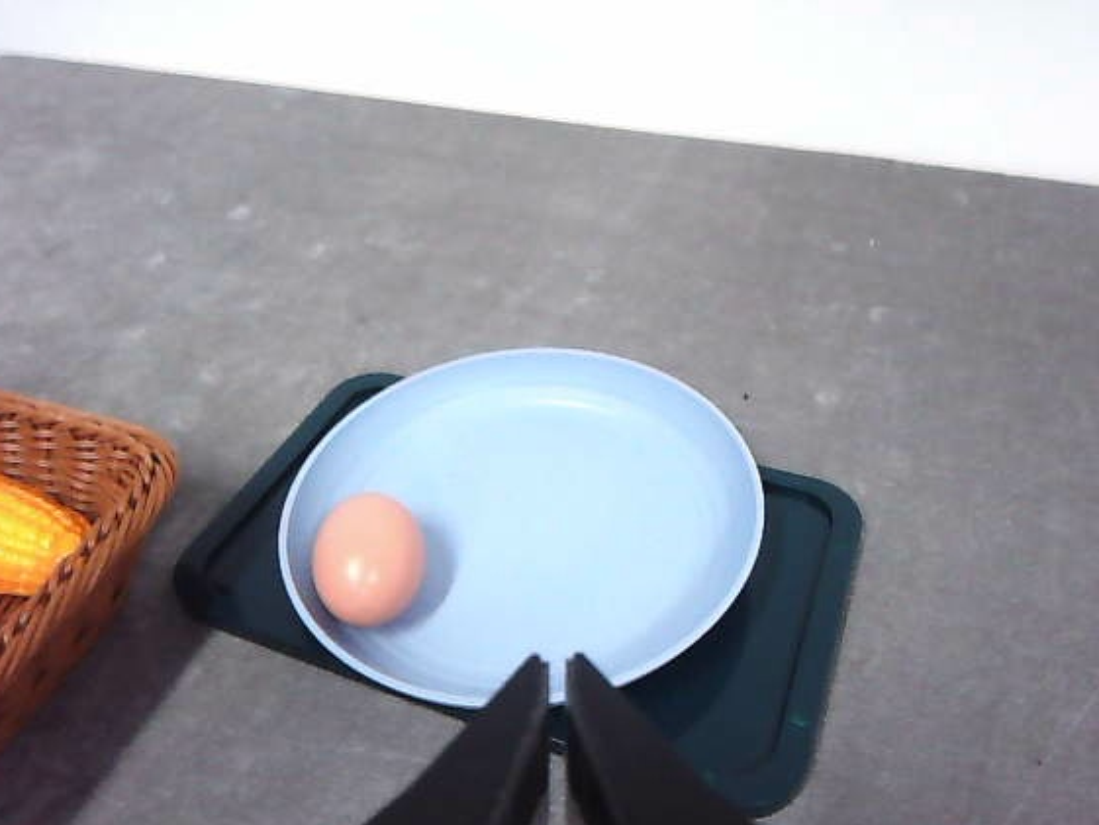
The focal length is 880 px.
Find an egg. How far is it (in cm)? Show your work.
Location: (369, 559)
Opposite edges: (368, 492), (368, 626)
Span in pixels = 626 - 492 = 134 px
Real span ≈ 5.2 cm
Distance from the camera = focal length * real span / span in pixels = 880 * 5.2 / 134 = 34.1 cm
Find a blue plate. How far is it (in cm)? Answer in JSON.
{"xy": [559, 473], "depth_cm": 40.5}
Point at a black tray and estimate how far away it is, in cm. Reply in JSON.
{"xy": [802, 645], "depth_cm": 34.2}
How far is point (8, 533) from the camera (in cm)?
34.1
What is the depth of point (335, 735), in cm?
32.8
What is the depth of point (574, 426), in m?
0.423
